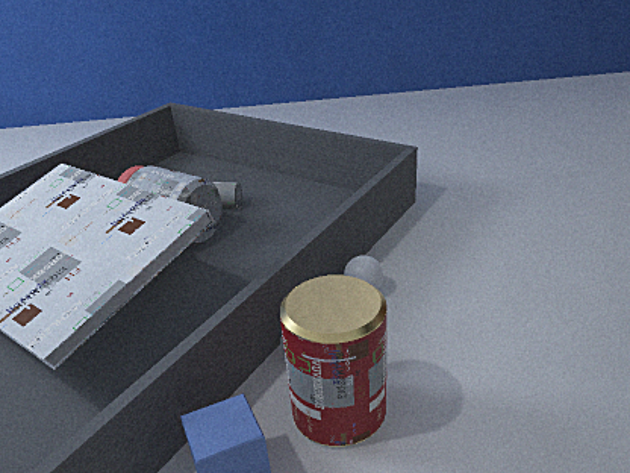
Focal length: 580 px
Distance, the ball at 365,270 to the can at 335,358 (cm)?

around 19.6 cm

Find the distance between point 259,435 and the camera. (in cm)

around 37.4 cm

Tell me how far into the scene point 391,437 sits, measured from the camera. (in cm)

around 42.9 cm

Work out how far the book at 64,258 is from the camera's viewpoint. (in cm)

around 50.2 cm

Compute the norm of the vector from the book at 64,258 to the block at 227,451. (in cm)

around 23.4 cm

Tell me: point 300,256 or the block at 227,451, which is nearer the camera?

the block at 227,451

